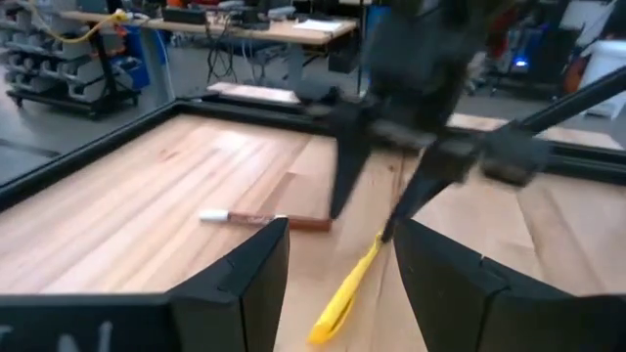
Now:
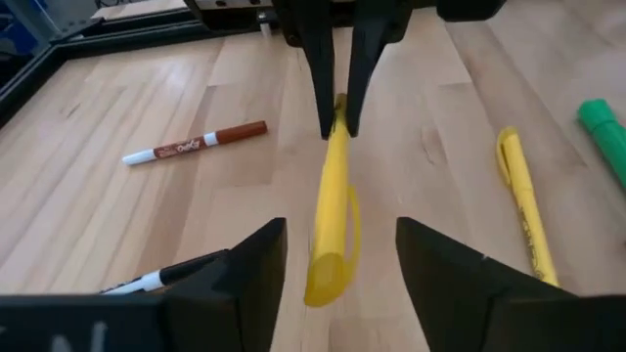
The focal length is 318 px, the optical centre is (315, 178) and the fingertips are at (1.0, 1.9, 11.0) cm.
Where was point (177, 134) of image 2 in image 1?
[250, 205]
